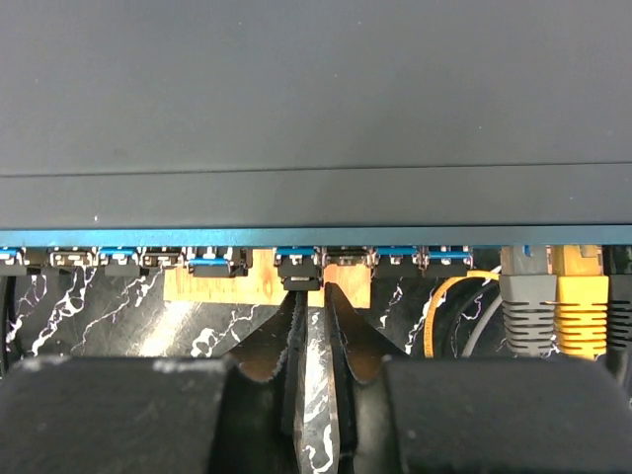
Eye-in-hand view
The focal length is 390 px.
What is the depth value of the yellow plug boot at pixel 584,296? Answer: 10.7 centimetres
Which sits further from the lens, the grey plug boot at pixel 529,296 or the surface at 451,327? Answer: The surface at 451,327
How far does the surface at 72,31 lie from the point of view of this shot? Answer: 11.5 centimetres
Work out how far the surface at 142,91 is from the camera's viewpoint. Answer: 11.1 centimetres
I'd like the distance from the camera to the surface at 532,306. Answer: 10.9 centimetres
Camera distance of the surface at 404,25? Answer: 10.6 centimetres
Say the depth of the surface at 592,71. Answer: 10.0 centimetres
